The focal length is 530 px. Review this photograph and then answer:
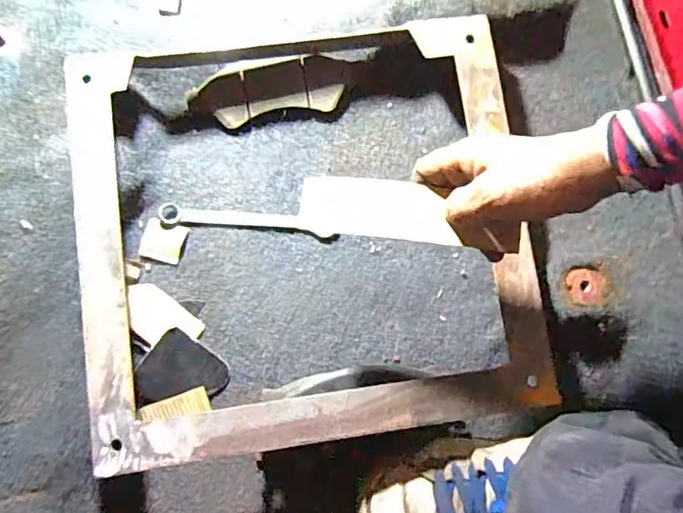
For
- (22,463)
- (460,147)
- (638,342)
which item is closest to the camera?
(460,147)

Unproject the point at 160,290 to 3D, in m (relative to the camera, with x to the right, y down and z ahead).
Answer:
(-0.177, 0.033, 0.518)

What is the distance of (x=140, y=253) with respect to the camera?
527 millimetres

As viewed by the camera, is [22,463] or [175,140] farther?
[175,140]

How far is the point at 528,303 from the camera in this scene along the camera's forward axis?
0.488 m

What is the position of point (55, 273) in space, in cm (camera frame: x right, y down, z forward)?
(-25.1, 1.5, 46.3)

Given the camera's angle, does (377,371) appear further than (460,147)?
Yes

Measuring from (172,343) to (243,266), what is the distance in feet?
0.330

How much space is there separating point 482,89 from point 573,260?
185 mm

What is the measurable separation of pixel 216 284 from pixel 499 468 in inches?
12.04

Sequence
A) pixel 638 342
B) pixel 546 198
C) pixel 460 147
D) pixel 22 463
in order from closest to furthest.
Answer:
pixel 546 198, pixel 460 147, pixel 22 463, pixel 638 342

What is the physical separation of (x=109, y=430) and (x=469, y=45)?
1.546 feet

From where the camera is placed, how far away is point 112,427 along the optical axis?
44.0cm

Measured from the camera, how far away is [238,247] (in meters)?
0.536

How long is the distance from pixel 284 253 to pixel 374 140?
0.153 m

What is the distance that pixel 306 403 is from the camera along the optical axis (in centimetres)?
45.2

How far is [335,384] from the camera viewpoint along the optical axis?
1.607 feet

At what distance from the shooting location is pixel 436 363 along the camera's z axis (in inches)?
21.06

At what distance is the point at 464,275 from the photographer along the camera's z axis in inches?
21.54

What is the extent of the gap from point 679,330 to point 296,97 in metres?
0.412

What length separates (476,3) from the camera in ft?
1.716

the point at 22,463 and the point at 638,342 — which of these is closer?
the point at 22,463

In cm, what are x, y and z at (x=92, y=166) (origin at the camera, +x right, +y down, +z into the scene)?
(-22.2, -8.1, 46.7)
